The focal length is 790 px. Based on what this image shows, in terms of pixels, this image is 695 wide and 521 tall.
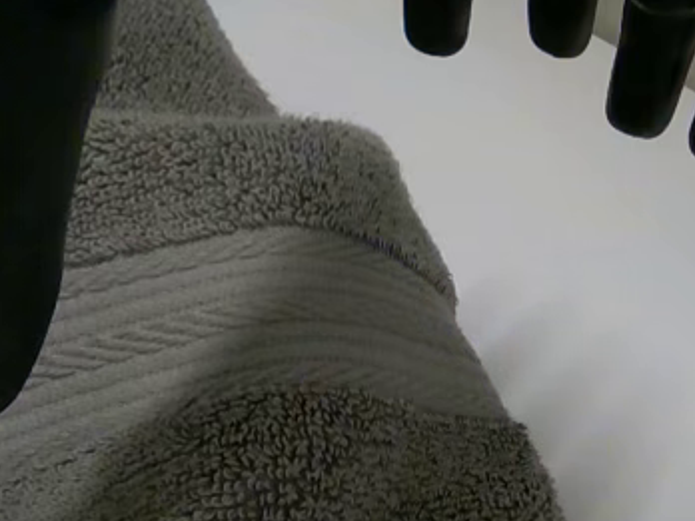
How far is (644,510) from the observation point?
270mm

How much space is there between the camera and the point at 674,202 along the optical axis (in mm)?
458

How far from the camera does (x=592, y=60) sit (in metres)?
0.612

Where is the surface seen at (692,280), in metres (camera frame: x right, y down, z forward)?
(0.176, 0.010, 0.391)

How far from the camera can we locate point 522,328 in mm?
330

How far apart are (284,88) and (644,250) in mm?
210

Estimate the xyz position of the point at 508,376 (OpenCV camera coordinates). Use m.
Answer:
(0.064, 0.046, 0.307)

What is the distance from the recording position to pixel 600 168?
464mm

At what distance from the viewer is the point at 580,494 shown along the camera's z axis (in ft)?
0.885

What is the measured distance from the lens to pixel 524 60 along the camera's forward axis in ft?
1.870

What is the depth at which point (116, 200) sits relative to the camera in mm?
189

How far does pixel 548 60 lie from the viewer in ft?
1.922

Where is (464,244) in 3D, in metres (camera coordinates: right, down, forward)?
(0.055, -0.007, 0.367)
